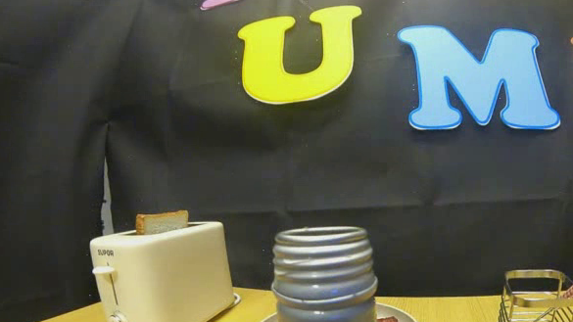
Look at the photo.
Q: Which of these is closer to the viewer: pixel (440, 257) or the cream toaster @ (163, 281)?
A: The cream toaster @ (163, 281).
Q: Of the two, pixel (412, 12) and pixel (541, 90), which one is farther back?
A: Pixel (412, 12).
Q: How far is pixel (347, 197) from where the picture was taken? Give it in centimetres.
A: 64.5 cm.
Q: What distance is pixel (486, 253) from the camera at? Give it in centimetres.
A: 50.6 cm.
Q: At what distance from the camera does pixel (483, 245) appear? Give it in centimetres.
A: 51.2 cm.
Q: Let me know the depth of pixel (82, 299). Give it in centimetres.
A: 79.2 cm.
